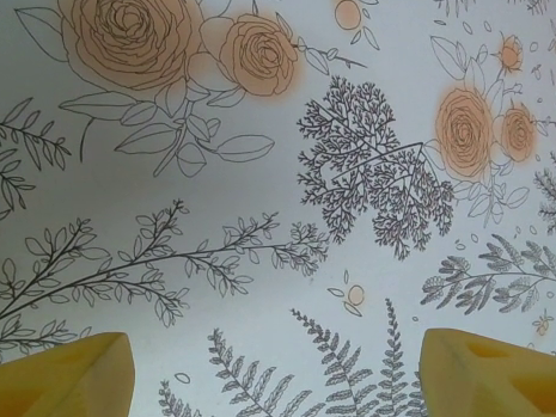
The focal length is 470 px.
Q: Let me know whether the surface at (x=61, y=63) is farther from the camera than 7.5 centimetres. Return a boolean.
A: true
Q: I'm trying to figure out if the surface at (x=480, y=104) or the surface at (x=140, y=93) is closer to the camera. Which? Reply in plain English.
A: That's the surface at (x=140, y=93).
Q: What's the distance to the surface at (x=309, y=313) from the camera position in cm? Reply in plain English.
A: Approximately 16 centimetres.
